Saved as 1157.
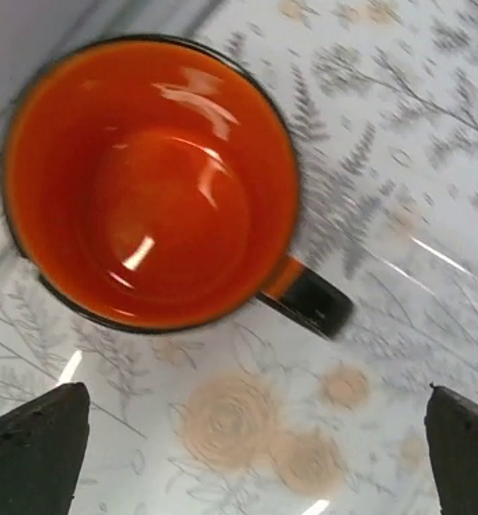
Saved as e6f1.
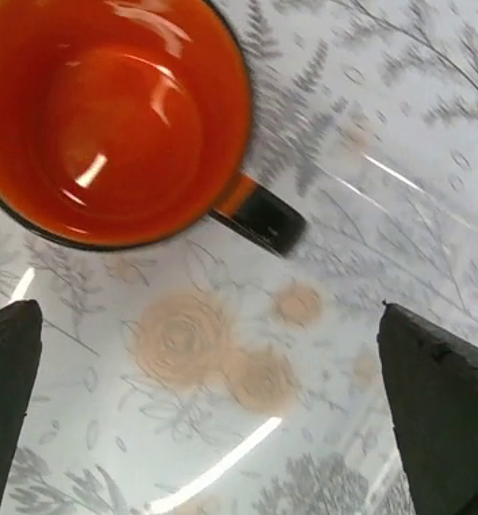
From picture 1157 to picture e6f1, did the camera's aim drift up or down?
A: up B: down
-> B
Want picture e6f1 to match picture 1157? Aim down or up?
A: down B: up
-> B
